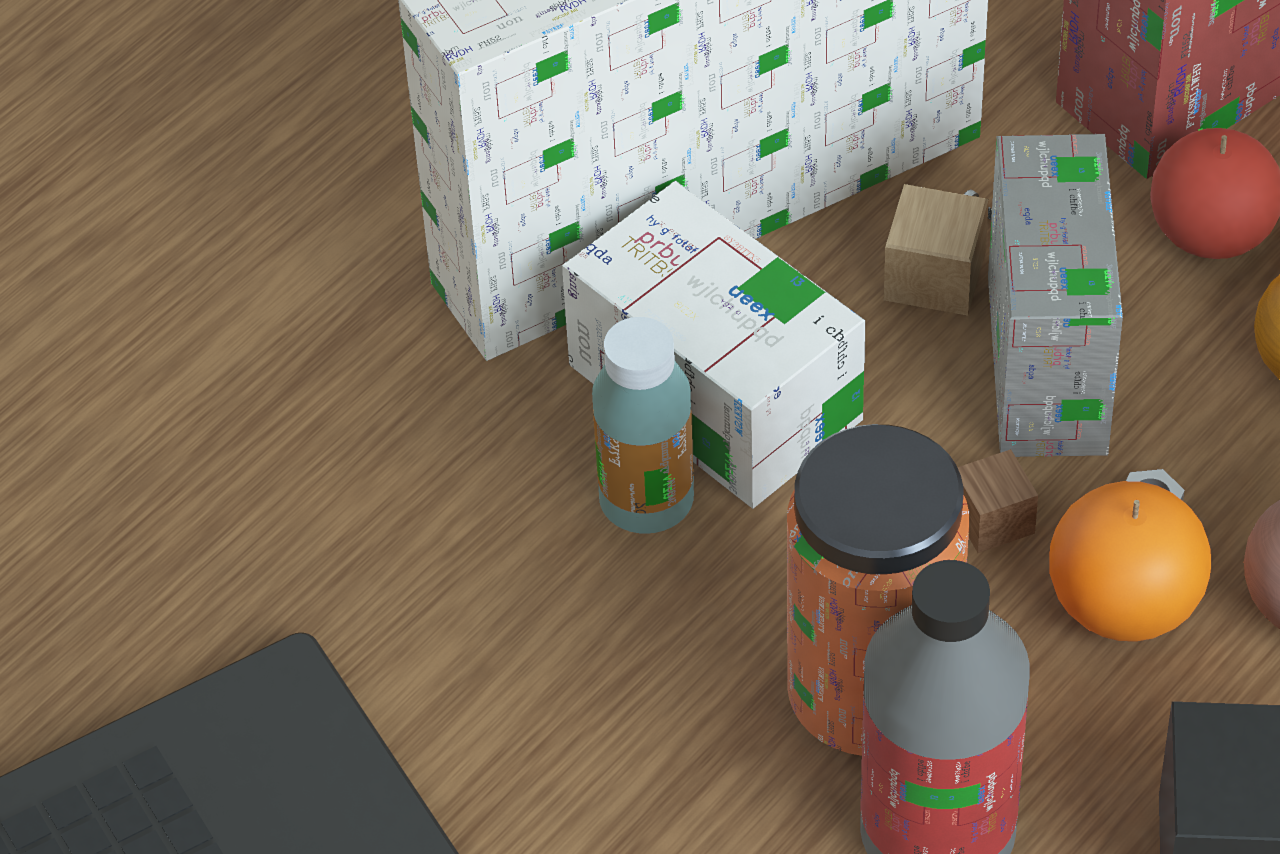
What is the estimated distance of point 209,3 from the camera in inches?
75.18

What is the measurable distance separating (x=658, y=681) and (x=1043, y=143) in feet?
0.983

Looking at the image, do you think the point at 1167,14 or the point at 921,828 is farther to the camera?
the point at 1167,14

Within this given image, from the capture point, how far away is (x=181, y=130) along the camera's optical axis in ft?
6.088

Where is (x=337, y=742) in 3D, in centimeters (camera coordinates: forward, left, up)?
(161.4, 12.9, -13.5)

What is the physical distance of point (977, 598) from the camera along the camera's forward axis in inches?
57.37

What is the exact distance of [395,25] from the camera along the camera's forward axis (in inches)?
74.64

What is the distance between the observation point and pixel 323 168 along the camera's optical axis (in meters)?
1.837

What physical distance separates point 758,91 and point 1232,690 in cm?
34.6

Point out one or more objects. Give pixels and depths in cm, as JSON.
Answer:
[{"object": "bottle", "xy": [643, 429], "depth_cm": 163.4}, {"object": "jar", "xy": [860, 560], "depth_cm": 150.5}]

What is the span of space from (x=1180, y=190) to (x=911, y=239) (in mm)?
127

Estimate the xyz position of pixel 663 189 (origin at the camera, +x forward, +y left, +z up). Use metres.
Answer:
(1.735, -0.011, 0.109)

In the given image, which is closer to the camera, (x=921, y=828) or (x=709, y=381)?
(x=921, y=828)

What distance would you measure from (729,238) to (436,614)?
0.215m

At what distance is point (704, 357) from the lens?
1.662 meters

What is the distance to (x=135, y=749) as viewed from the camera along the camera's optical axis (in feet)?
5.298

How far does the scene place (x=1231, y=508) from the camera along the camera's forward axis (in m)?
1.691

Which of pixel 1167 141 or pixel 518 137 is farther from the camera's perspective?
pixel 1167 141
